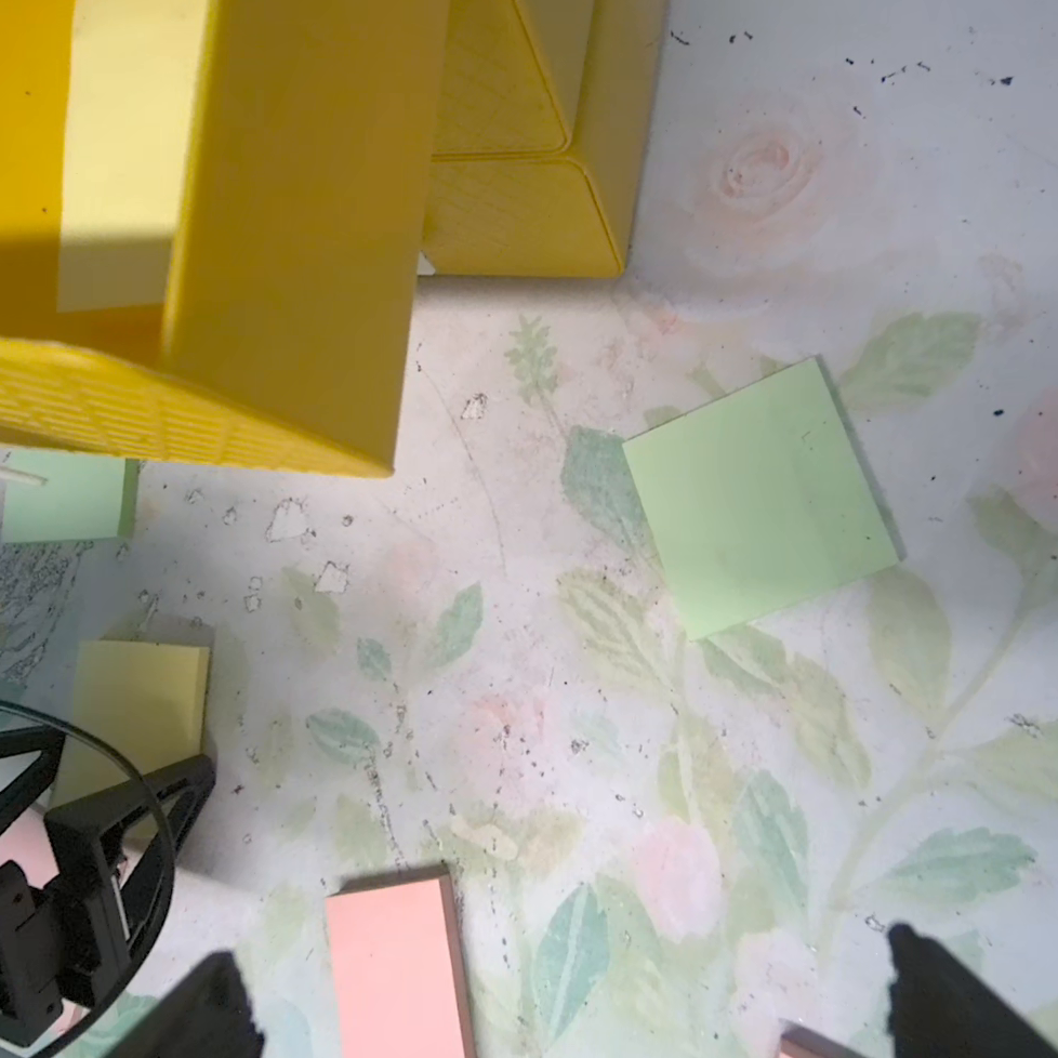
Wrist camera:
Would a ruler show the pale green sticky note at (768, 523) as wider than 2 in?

yes

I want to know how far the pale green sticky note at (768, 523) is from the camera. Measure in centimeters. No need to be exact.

Estimated at 27 cm.

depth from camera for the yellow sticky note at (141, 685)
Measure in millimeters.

Looks like 331 mm.

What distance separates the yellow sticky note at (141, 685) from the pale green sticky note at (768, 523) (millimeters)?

About 282 mm, straight-line.

